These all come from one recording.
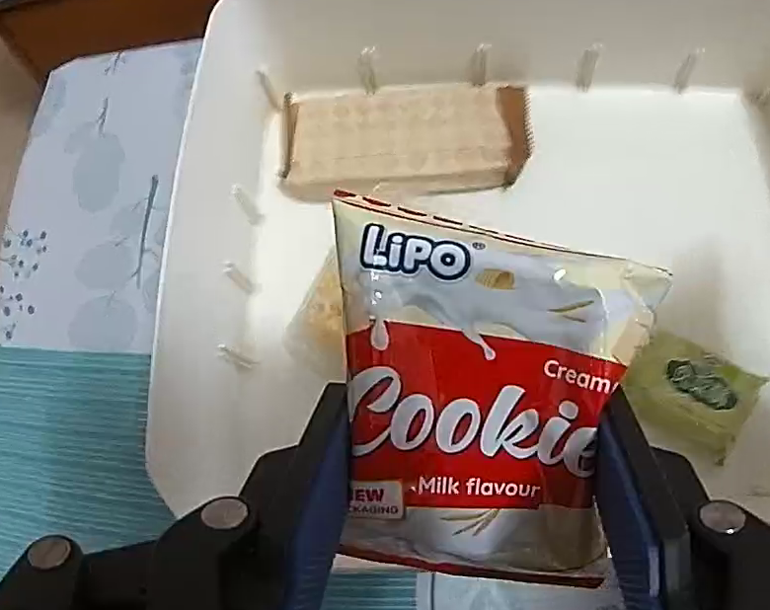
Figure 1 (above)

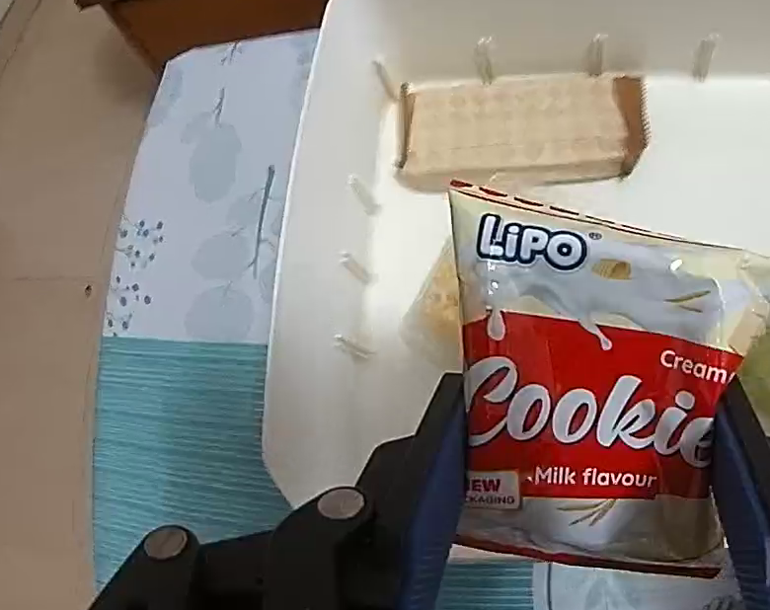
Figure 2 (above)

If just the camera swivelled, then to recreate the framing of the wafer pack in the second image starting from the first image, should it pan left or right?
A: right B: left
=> B: left
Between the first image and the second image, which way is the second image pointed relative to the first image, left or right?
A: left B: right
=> A: left
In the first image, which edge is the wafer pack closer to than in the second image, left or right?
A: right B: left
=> B: left
